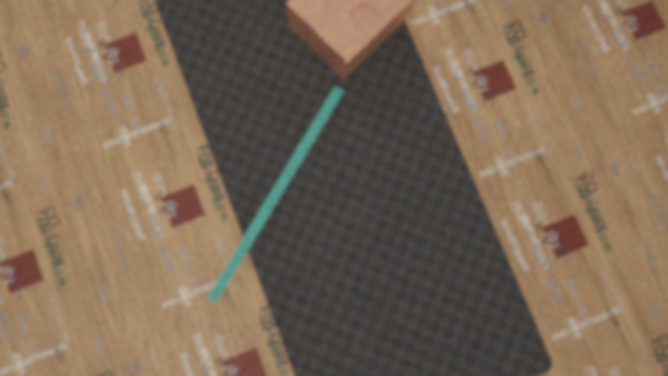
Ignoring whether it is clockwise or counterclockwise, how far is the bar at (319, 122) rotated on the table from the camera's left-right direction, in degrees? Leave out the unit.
59
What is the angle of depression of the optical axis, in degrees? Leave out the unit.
85
